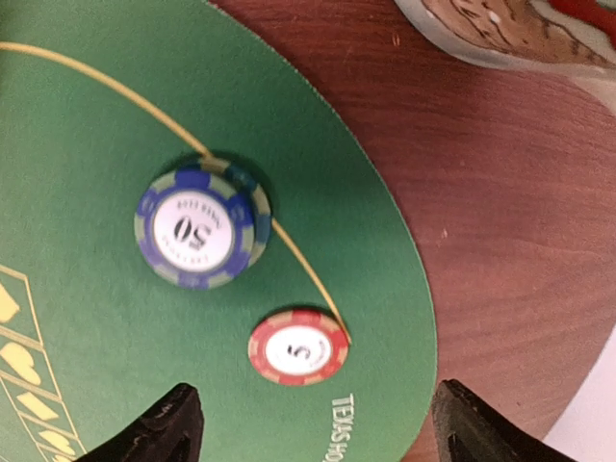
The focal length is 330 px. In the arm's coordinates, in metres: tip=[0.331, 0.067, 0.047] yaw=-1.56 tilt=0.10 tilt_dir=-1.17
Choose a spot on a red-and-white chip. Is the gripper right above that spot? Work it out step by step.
Red-and-white chip: pixel (298, 346)
Where the gripper would land: (309, 339)
Error right in the image: about -0.004 m
Error up in the image: about -0.004 m
Image right, in the arm's axes = (cos(yaw), sin(yaw)) = (cos(-1.56), sin(-1.56)) = (0.011, -1.000)
Image up, in the arm's axes = (-sin(yaw), cos(yaw)) = (1.000, 0.011)
Move = error right * image right + error up * image up = -0.004 * (0.011, -1.000) + (-0.004) * (1.000, 0.011) = (-0.004, 0.004) m
Target = tip + move = (0.331, 0.067) + (-0.004, 0.004) = (0.327, 0.071) m
Distance to move = sqrt((-0.004)^2 + 0.004^2) = 0.006 m
Lined up (within 0.02 m)? 0.006 < 0.02, so yes
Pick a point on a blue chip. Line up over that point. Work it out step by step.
Blue chip: pixel (193, 218)
Where the gripper would land: (309, 339)
Error right in the image: about -0.034 m
Error up in the image: about 0.053 m
Image right, in the arm's axes = (cos(yaw), sin(yaw)) = (cos(-1.56), sin(-1.56)) = (0.011, -1.000)
Image up, in the arm's axes = (-sin(yaw), cos(yaw)) = (1.000, 0.011)
Move = error right * image right + error up * image up = -0.034 * (0.011, -1.000) + 0.053 * (1.000, 0.011) = (0.053, 0.035) m
Target = tip + move = (0.331, 0.067) + (0.053, 0.035) = (0.384, 0.102) m
Distance to move = sqrt(0.053^2 + 0.035^2) = 0.064 m
Lined up already (within 0.02 m)? 0.064 >= 0.02, so no
